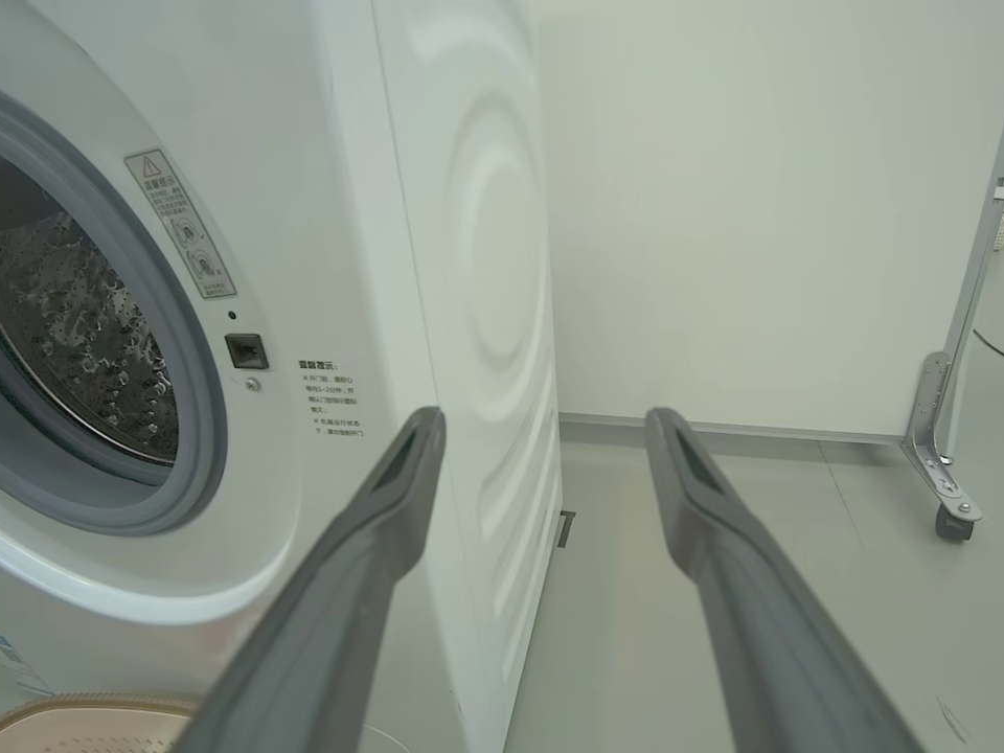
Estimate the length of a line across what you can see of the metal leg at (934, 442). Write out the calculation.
True size ≈ 26.5 cm
Edge pixels: (921, 374), (953, 539)
Apparent size = √((953 - 921)² + (539 - 374)²) = 168 px
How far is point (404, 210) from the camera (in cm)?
27.6
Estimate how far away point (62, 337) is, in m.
0.487
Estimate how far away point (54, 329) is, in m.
0.485
